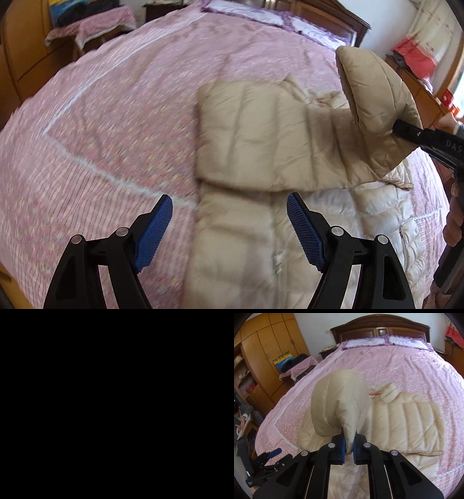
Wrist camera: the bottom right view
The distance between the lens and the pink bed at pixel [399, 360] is 52cm.
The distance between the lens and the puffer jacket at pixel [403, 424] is 19cm.
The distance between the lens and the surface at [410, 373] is 38cm.
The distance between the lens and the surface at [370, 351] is 80cm.
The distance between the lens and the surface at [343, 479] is 15cm.
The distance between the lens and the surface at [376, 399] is 30cm.
